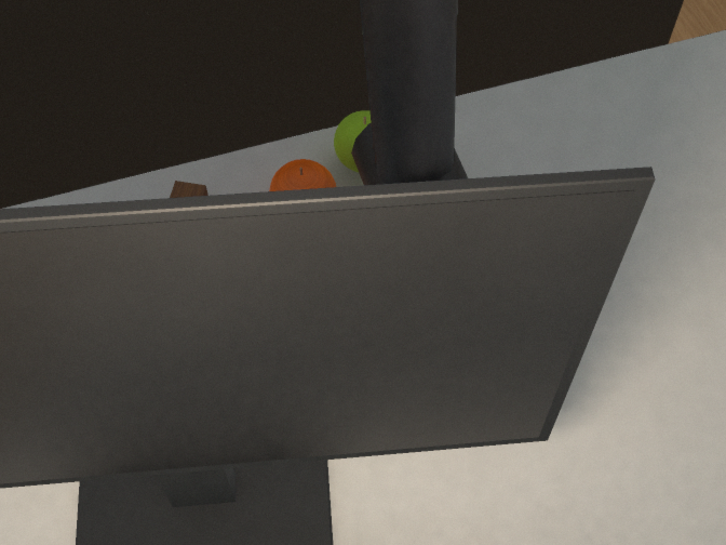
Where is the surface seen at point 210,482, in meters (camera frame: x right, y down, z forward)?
(-0.127, 0.175, 0.848)

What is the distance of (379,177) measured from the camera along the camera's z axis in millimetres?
882

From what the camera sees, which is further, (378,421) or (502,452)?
(502,452)

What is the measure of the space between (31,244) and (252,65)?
968 mm

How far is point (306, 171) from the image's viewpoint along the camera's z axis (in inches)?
39.87

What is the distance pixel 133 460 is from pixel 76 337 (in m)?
0.20

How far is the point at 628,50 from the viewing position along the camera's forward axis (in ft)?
5.49

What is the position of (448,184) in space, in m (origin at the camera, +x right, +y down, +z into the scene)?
(0.042, -0.044, 0.498)

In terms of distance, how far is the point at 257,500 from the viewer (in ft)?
2.94

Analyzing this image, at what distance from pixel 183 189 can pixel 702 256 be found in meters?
0.54

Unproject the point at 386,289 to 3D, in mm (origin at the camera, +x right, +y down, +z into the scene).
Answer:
(13, 9, 572)

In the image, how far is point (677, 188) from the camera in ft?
3.54

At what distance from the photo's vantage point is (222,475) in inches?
32.87

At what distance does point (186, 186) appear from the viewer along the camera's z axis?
1042 millimetres

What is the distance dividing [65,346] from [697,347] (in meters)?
0.63

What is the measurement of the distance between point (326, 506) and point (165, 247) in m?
0.44

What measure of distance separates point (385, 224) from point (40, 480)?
1.360ft

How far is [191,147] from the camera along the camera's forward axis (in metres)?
1.54

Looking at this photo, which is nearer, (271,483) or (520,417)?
(520,417)

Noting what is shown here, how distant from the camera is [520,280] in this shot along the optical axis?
57.6 centimetres
